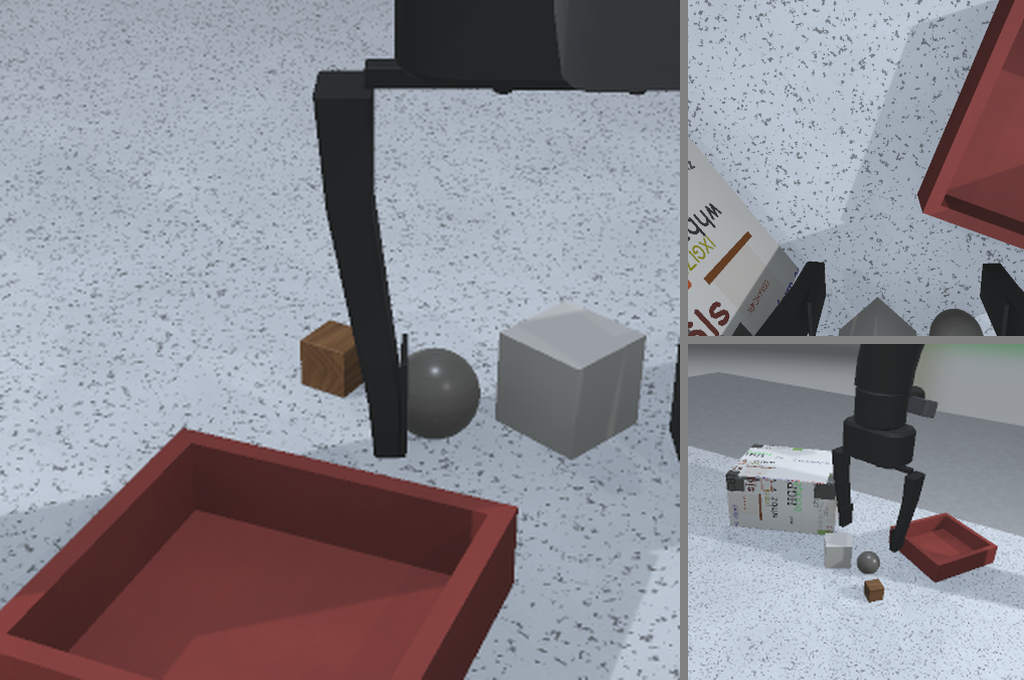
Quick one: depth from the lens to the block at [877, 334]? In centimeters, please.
Around 17.3 centimetres
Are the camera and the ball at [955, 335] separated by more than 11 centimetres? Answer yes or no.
Yes
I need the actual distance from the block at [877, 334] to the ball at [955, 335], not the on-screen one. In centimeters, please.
Around 4.3 centimetres
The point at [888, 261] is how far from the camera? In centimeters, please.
Around 19.6 centimetres
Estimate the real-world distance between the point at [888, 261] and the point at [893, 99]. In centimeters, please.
Around 9.6 centimetres
